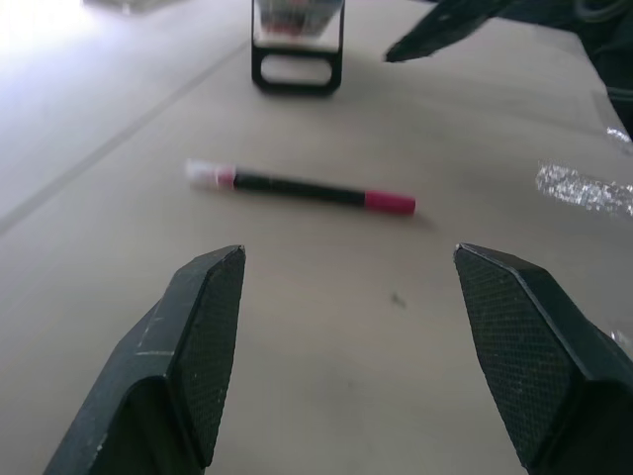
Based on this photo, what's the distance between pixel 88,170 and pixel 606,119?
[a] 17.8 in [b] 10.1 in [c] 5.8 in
[a] 17.8 in
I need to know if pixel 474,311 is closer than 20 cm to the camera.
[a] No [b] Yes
[b] Yes
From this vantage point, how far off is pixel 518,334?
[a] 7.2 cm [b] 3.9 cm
[a] 7.2 cm
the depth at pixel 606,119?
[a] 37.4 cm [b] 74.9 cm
[a] 37.4 cm
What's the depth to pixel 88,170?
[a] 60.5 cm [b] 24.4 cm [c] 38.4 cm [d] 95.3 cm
[b] 24.4 cm
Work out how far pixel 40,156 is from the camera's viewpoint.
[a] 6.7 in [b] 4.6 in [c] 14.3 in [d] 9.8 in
[d] 9.8 in
